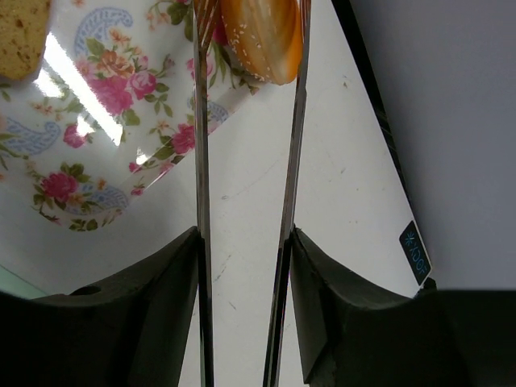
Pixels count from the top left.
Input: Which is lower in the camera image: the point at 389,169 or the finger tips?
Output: The finger tips.
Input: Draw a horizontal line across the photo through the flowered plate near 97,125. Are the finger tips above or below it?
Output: Below.
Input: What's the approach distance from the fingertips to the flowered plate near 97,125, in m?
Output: 0.070
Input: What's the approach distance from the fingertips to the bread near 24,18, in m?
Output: 0.069
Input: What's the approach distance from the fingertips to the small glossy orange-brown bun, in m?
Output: 0.111
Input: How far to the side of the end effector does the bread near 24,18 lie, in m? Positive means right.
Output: -0.099
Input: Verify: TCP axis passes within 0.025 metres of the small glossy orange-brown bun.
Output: No.
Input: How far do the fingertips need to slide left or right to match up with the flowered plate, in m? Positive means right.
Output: -0.090
